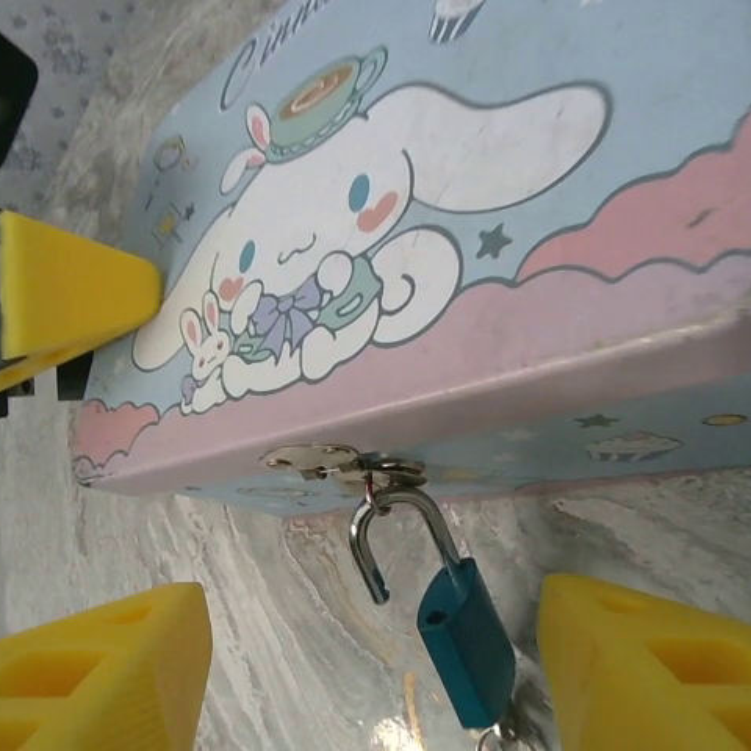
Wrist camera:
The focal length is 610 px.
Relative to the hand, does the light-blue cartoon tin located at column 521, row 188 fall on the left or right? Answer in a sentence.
I'm going with right.
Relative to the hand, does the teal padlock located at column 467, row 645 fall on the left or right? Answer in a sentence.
I'm going with right.
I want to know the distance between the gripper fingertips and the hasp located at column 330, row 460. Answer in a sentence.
That's about 3 cm.
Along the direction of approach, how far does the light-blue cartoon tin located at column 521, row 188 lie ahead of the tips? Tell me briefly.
2 cm ahead.
